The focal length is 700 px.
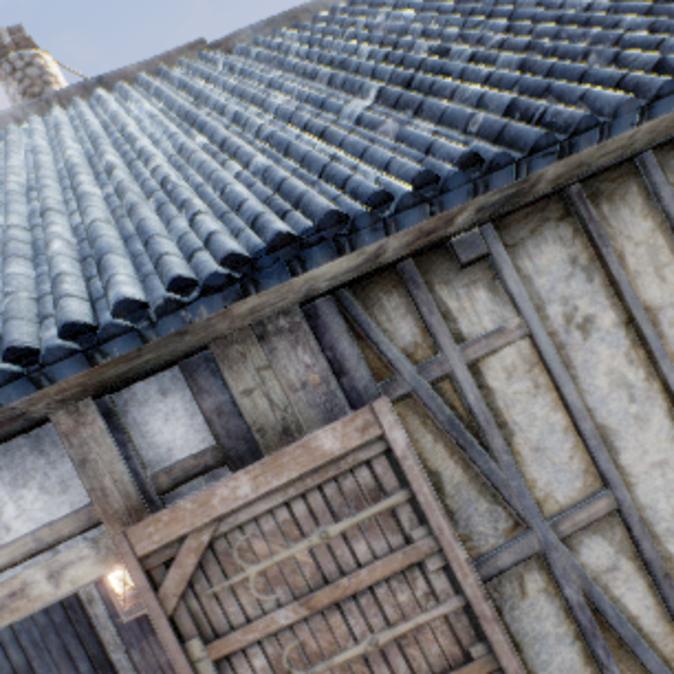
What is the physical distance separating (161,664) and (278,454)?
6.04 meters

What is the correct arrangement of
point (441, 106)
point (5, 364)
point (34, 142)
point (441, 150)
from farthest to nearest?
point (34, 142) > point (441, 106) > point (441, 150) > point (5, 364)

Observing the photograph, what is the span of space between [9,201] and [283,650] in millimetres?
2778

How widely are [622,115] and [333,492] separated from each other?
1806 millimetres

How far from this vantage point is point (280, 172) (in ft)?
9.99

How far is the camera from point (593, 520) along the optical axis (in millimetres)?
2978

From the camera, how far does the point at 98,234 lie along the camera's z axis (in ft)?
10.0

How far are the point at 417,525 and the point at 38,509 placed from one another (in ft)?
5.00

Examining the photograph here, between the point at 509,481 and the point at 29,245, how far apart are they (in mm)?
2388

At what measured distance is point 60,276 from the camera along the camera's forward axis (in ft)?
9.03

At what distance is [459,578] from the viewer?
249 cm

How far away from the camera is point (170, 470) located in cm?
289

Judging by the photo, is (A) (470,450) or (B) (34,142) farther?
(B) (34,142)

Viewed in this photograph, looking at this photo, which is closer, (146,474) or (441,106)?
(146,474)

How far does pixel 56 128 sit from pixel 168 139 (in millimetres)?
1649

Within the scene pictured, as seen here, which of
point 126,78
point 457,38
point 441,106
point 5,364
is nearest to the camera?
point 5,364

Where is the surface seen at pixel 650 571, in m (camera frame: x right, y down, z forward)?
(1.41, 1.05, 2.94)

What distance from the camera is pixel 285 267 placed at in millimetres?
2585

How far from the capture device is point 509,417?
309cm

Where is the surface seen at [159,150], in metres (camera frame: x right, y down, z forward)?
(-0.96, -0.98, 4.21)

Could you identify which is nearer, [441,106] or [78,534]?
[78,534]

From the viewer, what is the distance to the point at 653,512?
303 centimetres

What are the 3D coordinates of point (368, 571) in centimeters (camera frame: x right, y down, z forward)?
(12, 89, 254)
